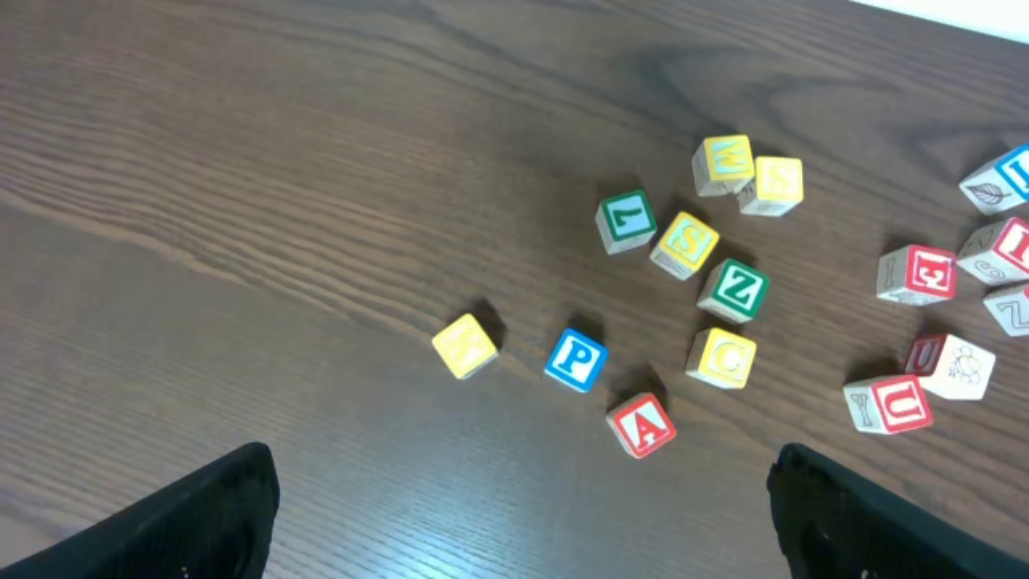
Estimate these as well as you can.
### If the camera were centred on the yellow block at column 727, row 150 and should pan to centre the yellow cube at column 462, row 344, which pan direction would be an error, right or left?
right

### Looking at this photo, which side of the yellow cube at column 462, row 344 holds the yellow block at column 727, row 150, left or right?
right

